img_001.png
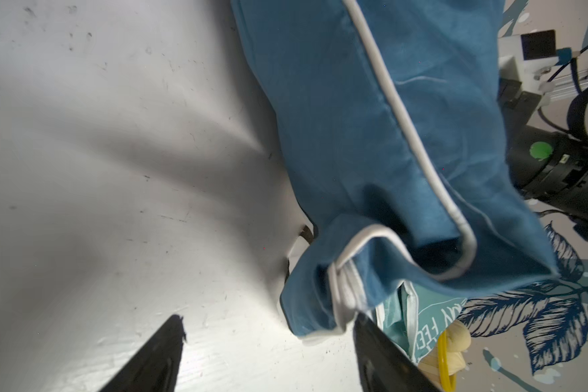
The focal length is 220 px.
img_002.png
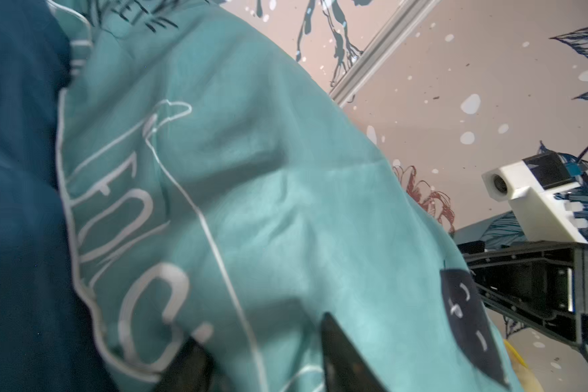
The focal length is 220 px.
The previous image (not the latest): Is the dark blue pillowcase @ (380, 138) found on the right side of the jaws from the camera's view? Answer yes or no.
Yes

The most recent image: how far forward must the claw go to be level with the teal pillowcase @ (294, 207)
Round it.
1 inch

